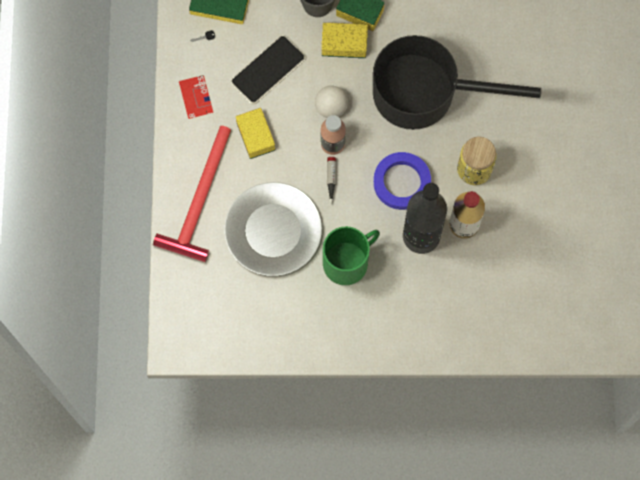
As the crow flies, the marker at 331,176 to the bottle at 333,135 is 0.3 ft.
From where the picture was taken, the bottle at 333,135 is about 10.6 ft away.
The distance between the lens and the ball at 331,101 is 10.8 ft.
The distance between the lens and the hammer at 196,205 is 10.7 ft.
